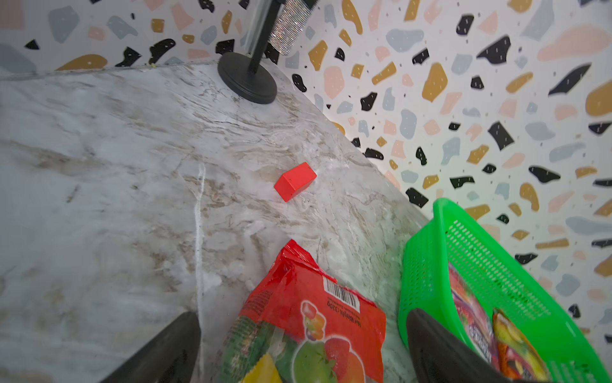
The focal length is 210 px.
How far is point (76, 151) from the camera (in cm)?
19.0
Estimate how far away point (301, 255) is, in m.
0.22
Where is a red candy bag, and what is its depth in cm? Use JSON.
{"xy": [307, 333], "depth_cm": 16.6}
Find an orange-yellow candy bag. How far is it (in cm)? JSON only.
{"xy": [521, 363], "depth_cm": 29.8}
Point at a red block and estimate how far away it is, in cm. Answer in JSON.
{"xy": [296, 180], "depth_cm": 28.9}
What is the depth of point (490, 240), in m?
0.37
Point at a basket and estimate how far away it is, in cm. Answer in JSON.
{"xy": [453, 240], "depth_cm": 38.3}
